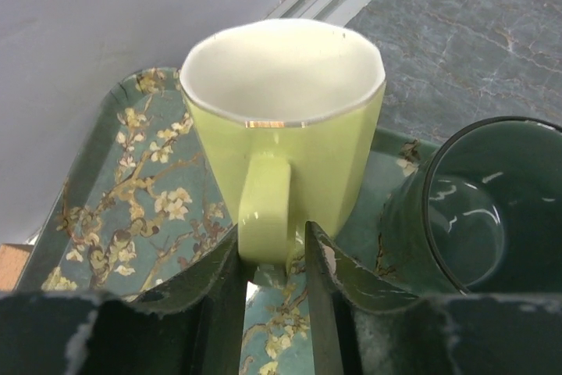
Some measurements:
### Numbering the items starting from the image's left edge, which gets number 1, the green mug located at x=495, y=215 or the handle located at x=264, y=195?
The handle

### If someone said the green mug located at x=495, y=215 is nearer the camera than the handle located at x=264, y=195, would they be right or wrong?
Wrong

### In a depth map coloured red for near and blue for far, would the green mug located at x=495, y=215 be redder than the handle located at x=264, y=195?
No

### Do you disagree or agree: the gripper isn't to the left of the green mug located at x=495, y=215 in the wrist camera image.
Disagree

